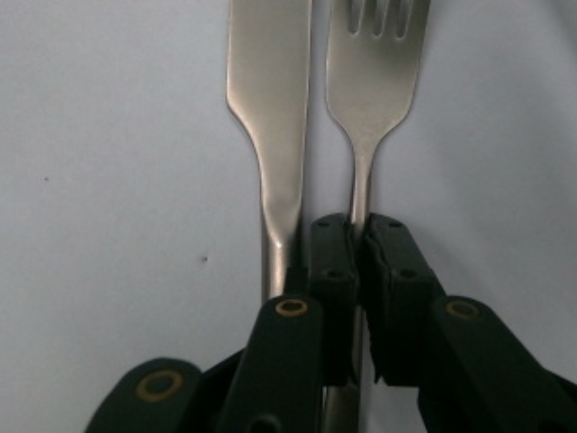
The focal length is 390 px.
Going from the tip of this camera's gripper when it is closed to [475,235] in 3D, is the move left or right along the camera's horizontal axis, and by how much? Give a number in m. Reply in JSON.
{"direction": "right", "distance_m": 0.034}

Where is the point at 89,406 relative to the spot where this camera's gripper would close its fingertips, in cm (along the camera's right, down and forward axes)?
(-7.5, 5.0, 0.8)

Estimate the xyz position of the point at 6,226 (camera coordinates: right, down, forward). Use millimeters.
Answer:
(-77, 3, 112)

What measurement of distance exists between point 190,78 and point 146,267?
0.172 feet

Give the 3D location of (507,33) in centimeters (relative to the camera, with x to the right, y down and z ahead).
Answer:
(5.6, -4.7, 9.6)

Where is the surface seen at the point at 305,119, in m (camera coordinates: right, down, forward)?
(0.005, -0.025, 0.100)

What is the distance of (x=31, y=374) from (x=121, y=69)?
0.091 meters

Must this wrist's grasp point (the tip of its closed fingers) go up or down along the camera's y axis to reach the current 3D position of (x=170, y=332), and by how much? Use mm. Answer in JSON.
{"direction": "down", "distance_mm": 27}

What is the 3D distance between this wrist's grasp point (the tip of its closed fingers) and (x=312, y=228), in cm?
1.8

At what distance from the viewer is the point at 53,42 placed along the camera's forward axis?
104mm

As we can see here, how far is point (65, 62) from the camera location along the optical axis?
0.343ft

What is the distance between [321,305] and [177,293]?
0.055 metres

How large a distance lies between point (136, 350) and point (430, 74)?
0.111 m

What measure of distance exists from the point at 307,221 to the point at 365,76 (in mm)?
40

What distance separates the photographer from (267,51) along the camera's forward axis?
0.098m

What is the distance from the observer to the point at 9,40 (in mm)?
105

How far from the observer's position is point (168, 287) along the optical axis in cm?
11.2

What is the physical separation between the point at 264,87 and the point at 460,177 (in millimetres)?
56

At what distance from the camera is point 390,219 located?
0.329ft

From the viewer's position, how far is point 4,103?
107 mm

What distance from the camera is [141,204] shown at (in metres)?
0.109

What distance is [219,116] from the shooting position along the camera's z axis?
4.09 inches
